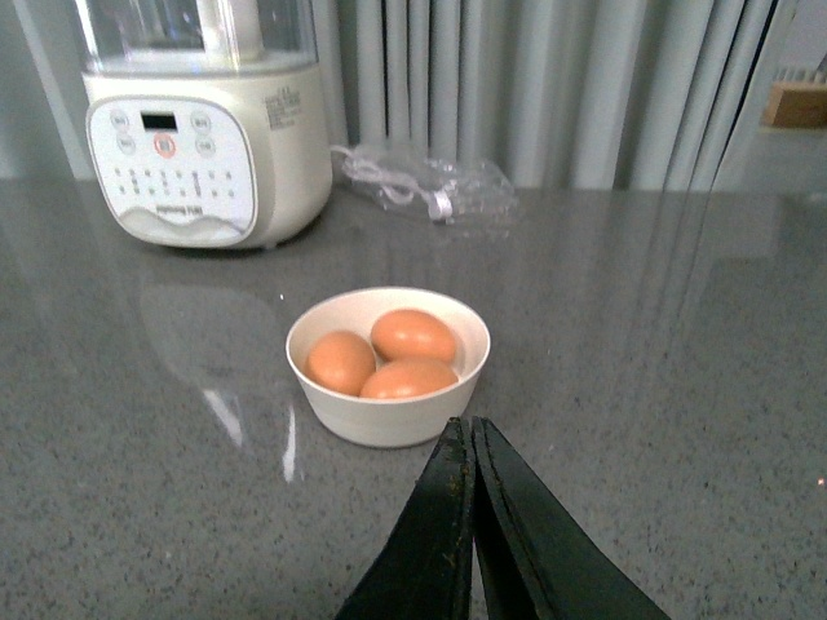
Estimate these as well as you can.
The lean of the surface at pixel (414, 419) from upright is 14 deg.
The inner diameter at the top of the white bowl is 11 cm.
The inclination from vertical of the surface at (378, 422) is 15 deg.
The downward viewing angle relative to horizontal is 30 deg.
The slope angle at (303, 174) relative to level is 89 deg.
